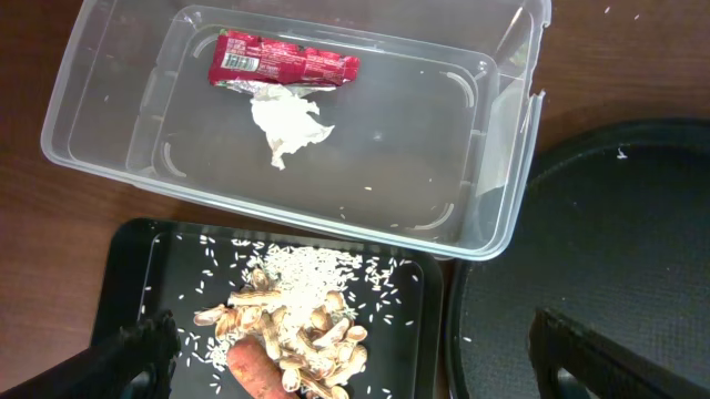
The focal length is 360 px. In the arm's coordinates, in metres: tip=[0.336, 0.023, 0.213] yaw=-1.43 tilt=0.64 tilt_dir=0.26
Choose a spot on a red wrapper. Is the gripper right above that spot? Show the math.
Red wrapper: pixel (282, 61)
Where the gripper would land: (377, 285)
Gap right in the image ≈ -0.088 m
Gap up in the image ≈ 0.205 m
Image right, in the arm's axes = (cos(yaw), sin(yaw)) = (cos(-1.43), sin(-1.43)) = (0.140, -0.990)
Image up, in the arm's axes = (-sin(yaw), cos(yaw)) = (0.990, 0.140)
Move = gap right · image right + gap up · image up = -0.088 · (0.140, -0.990) + 0.205 · (0.990, 0.140) = (0.191, 0.116) m
New position = tip + move = (0.336, 0.023) + (0.191, 0.116) = (0.527, 0.139) m
Distance to move = √(0.191² + 0.116²) = 0.223 m
Lined up (within 0.02 m)? 0.223 ≥ 0.02, so no
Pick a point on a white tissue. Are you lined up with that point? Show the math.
White tissue: pixel (286, 122)
Where the gripper would land: (377, 285)
Gap right in the image ≈ -0.073 m
Gap up in the image ≈ 0.133 m
Image right, in the arm's axes = (cos(yaw), sin(yaw)) = (cos(-1.43), sin(-1.43)) = (0.140, -0.990)
Image up, in the arm's axes = (-sin(yaw), cos(yaw)) = (0.990, 0.140)
Move = gap right · image right + gap up · image up = -0.073 · (0.140, -0.990) + 0.133 · (0.990, 0.140) = (0.121, 0.091) m
New position = tip + move = (0.336, 0.023) + (0.121, 0.091) = (0.457, 0.114) m
Distance to move = √(0.121² + 0.091²) = 0.151 m
Lined up (within 0.02 m)? 0.151 ≥ 0.02, so no
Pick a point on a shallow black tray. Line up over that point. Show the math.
Shallow black tray: pixel (132, 276)
Where the gripper would land: (377, 285)
Gap right in the image ≈ -0.217 m
Gap up in the image ≈ 0.004 m
Image right, in the arm's axes = (cos(yaw), sin(yaw)) = (cos(-1.43), sin(-1.43)) = (0.140, -0.990)
Image up, in the arm's axes = (-sin(yaw), cos(yaw)) = (0.990, 0.140)
Move = gap right · image right + gap up · image up = -0.217 · (0.140, -0.990) + 0.004 · (0.990, 0.140) = (-0.026, 0.215) m
New position = tip + move = (0.336, 0.023) + (-0.026, 0.215) = (0.310, 0.238) m
Distance to move = √((-0.026)² + 0.215²) = 0.217 m
Lined up to begin with (within 0.02 m)? 0.217 ≥ 0.02, so no
